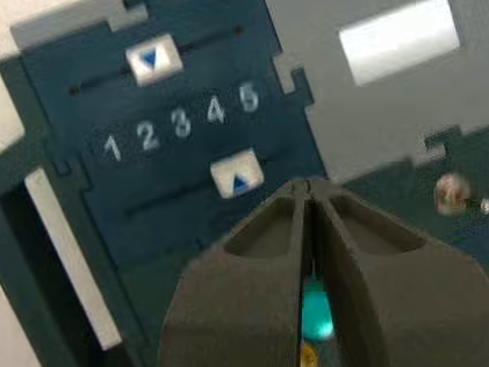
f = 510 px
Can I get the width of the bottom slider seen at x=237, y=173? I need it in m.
About 0.020 m across.

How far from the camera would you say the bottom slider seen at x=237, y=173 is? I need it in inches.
Close to 7.9 in.

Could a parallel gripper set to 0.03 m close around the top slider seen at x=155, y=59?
Yes.

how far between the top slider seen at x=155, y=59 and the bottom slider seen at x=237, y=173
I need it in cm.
Best guess: 5.5 cm.

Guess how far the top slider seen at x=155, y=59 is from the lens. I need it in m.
I'd say 0.190 m.

